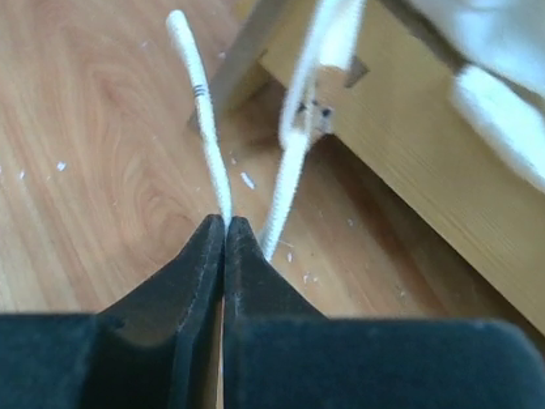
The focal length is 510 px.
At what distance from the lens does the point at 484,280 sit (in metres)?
0.269

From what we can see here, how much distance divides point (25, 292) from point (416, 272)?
172mm

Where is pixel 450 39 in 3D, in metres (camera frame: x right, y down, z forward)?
(0.052, -0.048, 0.148)

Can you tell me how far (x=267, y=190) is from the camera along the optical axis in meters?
0.229

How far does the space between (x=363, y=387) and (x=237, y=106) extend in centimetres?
21.5

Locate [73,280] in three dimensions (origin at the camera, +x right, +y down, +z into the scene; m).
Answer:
(-0.069, 0.026, 0.175)

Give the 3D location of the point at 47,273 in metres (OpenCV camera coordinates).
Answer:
(-0.077, 0.024, 0.172)

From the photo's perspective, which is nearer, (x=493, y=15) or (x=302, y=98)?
(x=493, y=15)

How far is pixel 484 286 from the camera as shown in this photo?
267 millimetres

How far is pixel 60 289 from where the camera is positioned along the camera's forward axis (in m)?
0.172

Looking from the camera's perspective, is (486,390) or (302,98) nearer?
(486,390)

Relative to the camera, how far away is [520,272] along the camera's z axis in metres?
0.184

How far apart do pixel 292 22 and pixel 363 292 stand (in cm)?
12.2

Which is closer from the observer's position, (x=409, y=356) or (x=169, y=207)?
(x=409, y=356)

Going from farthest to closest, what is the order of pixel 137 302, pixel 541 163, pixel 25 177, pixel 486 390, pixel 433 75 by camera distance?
pixel 25 177
pixel 433 75
pixel 541 163
pixel 137 302
pixel 486 390

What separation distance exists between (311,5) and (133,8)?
0.116m

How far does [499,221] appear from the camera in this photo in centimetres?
17.7

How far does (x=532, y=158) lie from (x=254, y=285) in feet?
0.289

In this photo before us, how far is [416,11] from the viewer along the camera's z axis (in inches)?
5.94

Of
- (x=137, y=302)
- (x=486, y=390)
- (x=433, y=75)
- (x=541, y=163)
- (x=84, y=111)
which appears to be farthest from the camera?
(x=84, y=111)

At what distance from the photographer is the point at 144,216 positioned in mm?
197

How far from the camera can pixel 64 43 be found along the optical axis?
211 mm
